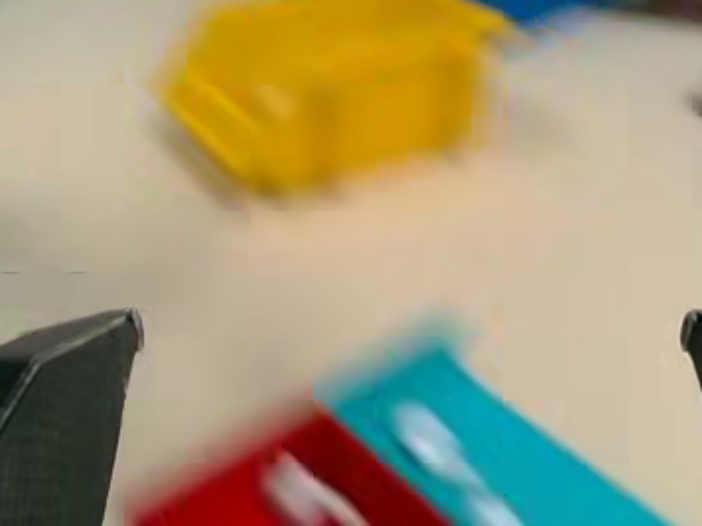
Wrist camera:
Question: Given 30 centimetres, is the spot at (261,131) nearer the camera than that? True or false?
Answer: False

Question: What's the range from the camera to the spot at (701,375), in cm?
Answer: It's about 9.8 centimetres away.

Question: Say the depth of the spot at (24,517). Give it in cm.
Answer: 6.7 centimetres or so.

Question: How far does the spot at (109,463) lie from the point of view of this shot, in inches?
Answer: The spot at (109,463) sits about 3.6 inches away.

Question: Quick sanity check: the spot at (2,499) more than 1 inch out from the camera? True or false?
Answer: True

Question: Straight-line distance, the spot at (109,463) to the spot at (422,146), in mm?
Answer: That's roughly 408 millimetres.

